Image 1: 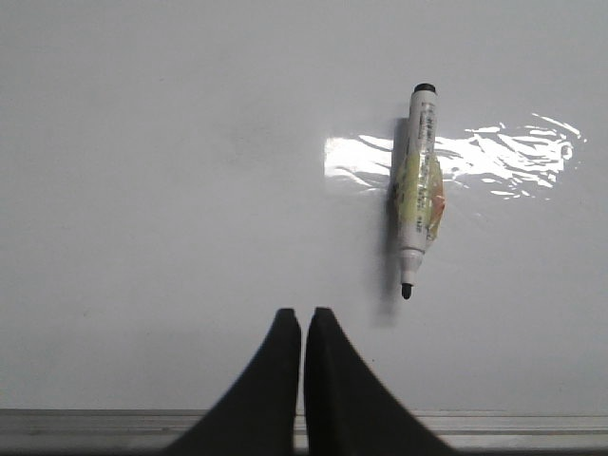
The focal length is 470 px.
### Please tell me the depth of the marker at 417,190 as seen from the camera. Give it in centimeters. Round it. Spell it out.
twenty-five centimetres

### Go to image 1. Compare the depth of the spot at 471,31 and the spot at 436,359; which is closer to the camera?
the spot at 436,359

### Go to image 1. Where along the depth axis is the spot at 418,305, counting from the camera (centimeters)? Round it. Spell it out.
twenty-six centimetres

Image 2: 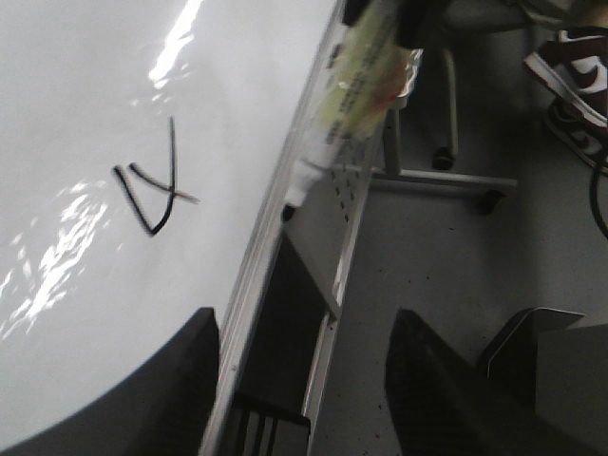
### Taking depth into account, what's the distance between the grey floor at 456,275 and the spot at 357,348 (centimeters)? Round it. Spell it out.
twenty-nine centimetres

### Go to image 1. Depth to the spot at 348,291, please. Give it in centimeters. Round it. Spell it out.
twenty-six centimetres

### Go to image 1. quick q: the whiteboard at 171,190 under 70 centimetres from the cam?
yep

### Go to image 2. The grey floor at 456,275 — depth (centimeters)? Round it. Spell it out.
one hundred eleven centimetres

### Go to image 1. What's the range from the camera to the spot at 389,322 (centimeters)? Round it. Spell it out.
twenty-six centimetres

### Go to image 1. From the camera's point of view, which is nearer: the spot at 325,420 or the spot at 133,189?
the spot at 325,420

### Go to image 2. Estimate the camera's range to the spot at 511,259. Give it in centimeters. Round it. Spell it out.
one hundred ten centimetres

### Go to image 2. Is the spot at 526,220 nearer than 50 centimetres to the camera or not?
nope

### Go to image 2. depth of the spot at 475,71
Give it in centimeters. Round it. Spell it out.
one hundred thirty-seven centimetres

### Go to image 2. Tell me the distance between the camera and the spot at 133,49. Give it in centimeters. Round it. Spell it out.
twenty-eight centimetres

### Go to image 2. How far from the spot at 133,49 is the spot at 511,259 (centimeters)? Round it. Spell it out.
one hundred three centimetres

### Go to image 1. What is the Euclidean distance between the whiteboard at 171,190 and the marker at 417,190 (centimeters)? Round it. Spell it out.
fourteen centimetres

